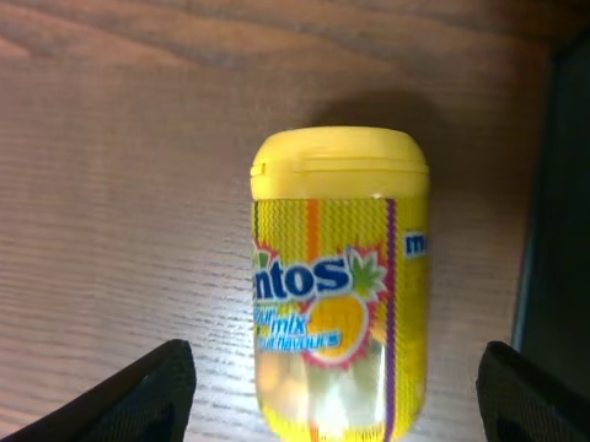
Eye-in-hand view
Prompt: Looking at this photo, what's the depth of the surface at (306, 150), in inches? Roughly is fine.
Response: Approx. 4 in.

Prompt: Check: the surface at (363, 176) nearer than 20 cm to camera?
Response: Yes.

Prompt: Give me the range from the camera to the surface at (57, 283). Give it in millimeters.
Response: Approx. 186 mm.

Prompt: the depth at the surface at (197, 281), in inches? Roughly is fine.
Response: Approx. 7 in.

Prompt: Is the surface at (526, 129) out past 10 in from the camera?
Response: No.

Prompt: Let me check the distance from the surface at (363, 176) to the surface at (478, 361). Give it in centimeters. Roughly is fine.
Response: Approx. 10 cm.

